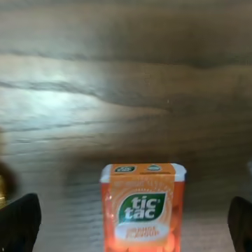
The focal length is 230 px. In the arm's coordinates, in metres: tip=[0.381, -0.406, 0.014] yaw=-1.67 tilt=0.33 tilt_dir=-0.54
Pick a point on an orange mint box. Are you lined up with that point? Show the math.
Orange mint box: at (143, 206)
Spot straight below the gripper: (130, 210)
Error right in the picture ≈ 0.006 m
Error up in the picture ≈ 0.003 m
Picture right, in the arm's axes = (cos(yaw), sin(yaw)) = (cos(-1.67), sin(-1.67)) = (-0.099, -0.995)
Picture up, in the arm's axes = (-sin(yaw), cos(yaw)) = (0.995, -0.099)
Move = error right × picture right + error up × picture up = 0.006 × (-0.099, -0.995) + 0.003 × (0.995, -0.099) = (0.002, -0.006) m
Goal = tip + move = (0.381, -0.406) + (0.002, -0.006) = (0.383, -0.412) m
Distance to move = √(0.002² + (-0.006)²) = 0.006 m
Lined up (within 0.02 m)? 0.006 < 0.02, so yes
